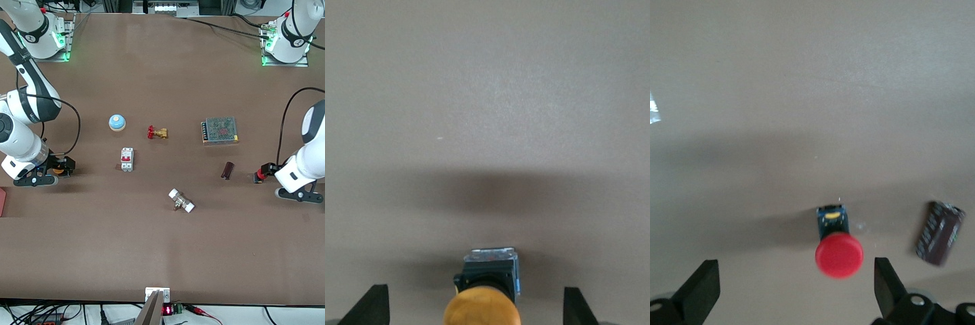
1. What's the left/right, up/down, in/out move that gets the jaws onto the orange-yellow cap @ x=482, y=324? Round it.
right: 0 cm; down: 0 cm; back: 2 cm
